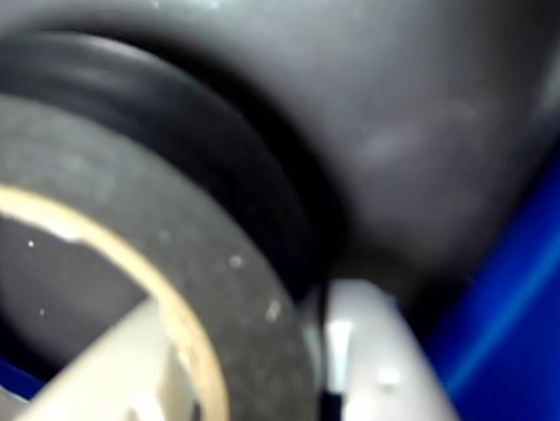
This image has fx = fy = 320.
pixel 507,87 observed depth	0.103 metres
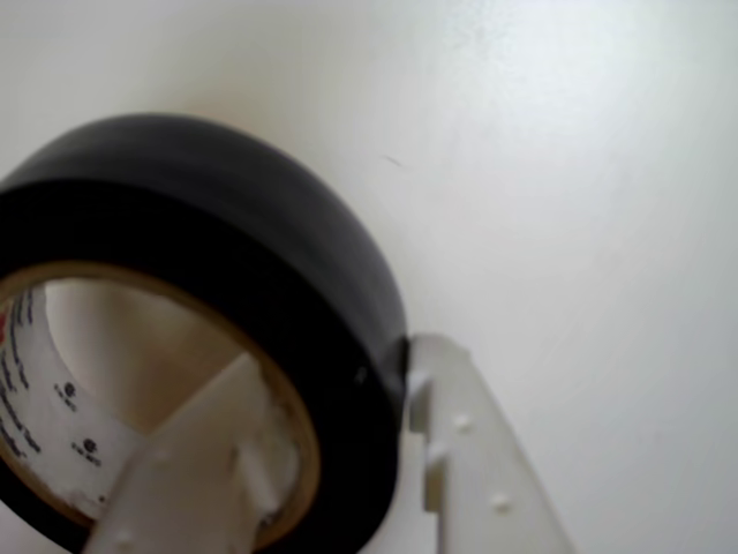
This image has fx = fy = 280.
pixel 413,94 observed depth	0.103 metres
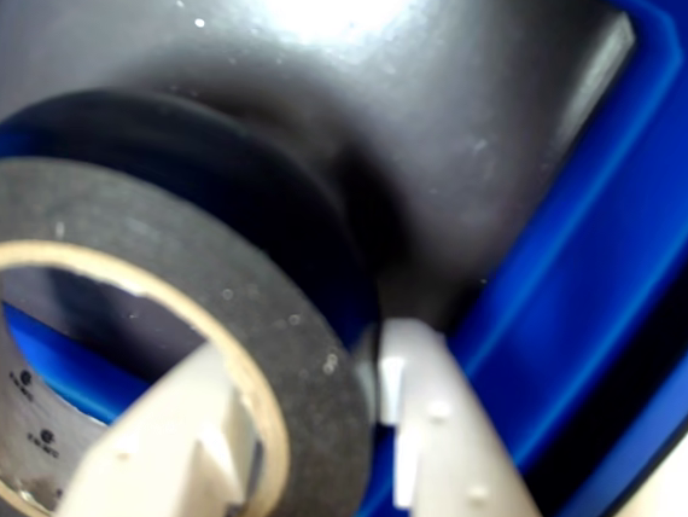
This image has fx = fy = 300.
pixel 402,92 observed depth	0.128 metres
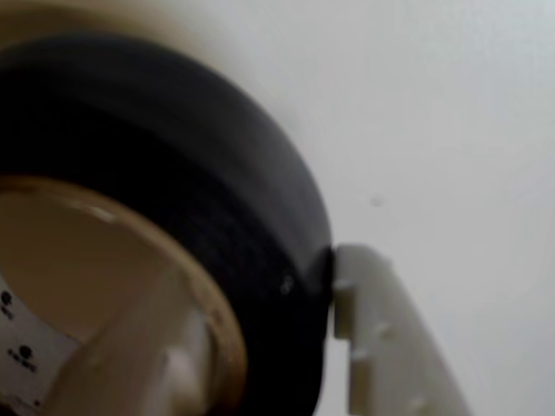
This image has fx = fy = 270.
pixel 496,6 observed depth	0.091 metres
